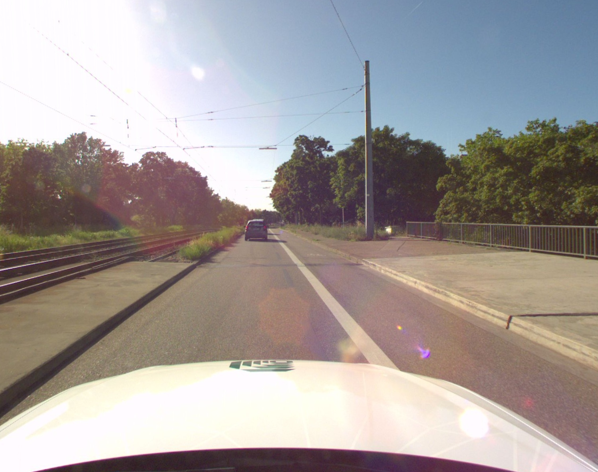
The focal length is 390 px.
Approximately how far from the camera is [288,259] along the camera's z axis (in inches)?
571

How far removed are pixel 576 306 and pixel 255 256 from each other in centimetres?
1086

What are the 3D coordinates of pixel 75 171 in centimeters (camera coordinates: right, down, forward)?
(-3140, -888, 5056)

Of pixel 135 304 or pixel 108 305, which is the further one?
pixel 135 304

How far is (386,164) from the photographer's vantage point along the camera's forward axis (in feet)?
114

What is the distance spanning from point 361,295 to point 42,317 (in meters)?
5.54

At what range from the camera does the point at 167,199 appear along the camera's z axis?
6541 centimetres

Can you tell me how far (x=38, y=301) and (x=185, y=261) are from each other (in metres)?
6.95

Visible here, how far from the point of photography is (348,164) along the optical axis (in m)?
39.8

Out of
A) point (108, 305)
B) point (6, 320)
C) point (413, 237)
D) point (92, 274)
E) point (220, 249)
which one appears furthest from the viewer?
point (413, 237)

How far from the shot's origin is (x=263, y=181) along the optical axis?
192 ft

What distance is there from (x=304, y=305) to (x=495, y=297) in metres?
3.23

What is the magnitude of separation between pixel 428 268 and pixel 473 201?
11812 mm

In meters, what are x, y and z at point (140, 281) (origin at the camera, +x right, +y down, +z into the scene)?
(-3.58, 0.99, 8.36)

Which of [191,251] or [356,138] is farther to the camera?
[356,138]

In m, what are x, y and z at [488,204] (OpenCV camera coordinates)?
(8.71, -1.49, 19.26)

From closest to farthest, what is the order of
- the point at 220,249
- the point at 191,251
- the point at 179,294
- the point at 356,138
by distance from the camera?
the point at 179,294, the point at 191,251, the point at 220,249, the point at 356,138

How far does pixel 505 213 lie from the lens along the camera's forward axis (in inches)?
746

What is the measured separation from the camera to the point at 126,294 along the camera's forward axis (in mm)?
6894

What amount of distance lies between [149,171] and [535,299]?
213 feet

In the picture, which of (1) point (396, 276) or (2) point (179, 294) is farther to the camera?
(1) point (396, 276)

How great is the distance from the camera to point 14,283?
24.8ft

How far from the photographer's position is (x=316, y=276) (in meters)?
10.3
